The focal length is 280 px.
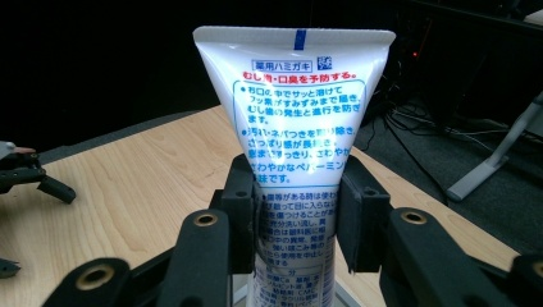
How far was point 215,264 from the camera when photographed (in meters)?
0.054

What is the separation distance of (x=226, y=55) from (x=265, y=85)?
14 millimetres

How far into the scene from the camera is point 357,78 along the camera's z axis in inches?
3.23

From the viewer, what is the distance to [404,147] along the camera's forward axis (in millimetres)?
1539

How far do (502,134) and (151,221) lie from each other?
1.965m

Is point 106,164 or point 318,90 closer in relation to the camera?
point 318,90

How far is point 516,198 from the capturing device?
127.9cm

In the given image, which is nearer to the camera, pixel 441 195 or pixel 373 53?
pixel 373 53

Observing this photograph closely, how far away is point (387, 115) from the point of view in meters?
1.748

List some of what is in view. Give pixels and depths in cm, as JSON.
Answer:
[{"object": "printed tube", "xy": [291, 154], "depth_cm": 8.3}]

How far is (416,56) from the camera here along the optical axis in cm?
177.4

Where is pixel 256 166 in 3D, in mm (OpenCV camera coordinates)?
(-4, 4, 84)

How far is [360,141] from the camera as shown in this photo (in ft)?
5.184

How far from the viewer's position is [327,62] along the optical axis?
81mm

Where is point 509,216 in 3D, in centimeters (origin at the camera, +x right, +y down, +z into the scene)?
(103.6, 27.7, 120.2)

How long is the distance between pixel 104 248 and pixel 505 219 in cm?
149.5

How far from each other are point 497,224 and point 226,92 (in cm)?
149.3

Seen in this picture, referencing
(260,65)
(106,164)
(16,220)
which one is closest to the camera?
(260,65)
